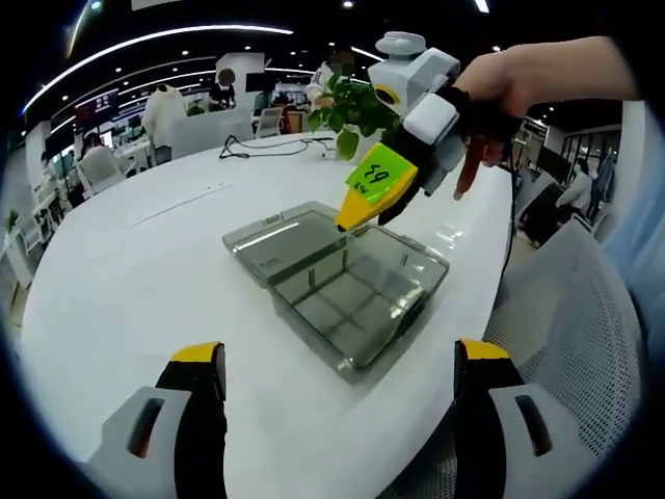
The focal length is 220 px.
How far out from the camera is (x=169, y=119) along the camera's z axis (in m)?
1.292

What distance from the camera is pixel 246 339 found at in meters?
0.183

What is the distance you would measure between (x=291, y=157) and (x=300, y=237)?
0.525 metres

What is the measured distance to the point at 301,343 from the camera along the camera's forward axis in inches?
7.37

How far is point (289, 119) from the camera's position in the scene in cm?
361.0

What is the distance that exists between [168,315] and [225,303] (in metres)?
0.075

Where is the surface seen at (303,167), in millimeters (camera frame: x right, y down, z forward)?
(-98, -233, 601)

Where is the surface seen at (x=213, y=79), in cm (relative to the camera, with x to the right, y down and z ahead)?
(-299.8, -407.6, 345.7)

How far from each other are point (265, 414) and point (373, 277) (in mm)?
194

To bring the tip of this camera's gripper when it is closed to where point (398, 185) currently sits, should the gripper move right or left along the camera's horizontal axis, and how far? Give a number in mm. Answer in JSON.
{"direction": "right", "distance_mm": 34}

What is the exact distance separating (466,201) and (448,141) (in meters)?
0.477

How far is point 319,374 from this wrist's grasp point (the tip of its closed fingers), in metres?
0.072

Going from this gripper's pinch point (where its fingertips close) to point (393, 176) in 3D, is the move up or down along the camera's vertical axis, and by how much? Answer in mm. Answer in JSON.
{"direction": "up", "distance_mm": 103}

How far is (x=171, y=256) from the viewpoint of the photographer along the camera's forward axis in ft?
0.853

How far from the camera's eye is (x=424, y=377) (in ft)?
0.536

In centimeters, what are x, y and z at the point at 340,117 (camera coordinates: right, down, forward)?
(0.8, -39.0, 57.4)

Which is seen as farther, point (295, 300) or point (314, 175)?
point (314, 175)

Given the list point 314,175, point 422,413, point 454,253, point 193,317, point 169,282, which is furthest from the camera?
point 314,175

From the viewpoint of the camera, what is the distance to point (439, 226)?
38.7 cm

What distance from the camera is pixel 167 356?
147 mm

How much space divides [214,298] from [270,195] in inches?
10.84

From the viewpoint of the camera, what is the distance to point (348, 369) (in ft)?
0.558

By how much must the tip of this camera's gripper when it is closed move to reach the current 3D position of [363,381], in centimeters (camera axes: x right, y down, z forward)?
(1.8, 5.4, 4.6)

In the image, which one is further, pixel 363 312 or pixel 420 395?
pixel 363 312

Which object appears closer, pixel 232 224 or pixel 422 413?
pixel 422 413

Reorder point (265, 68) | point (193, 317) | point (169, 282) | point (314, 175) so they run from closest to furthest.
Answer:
point (193, 317) → point (169, 282) → point (314, 175) → point (265, 68)

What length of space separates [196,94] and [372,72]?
19.655ft
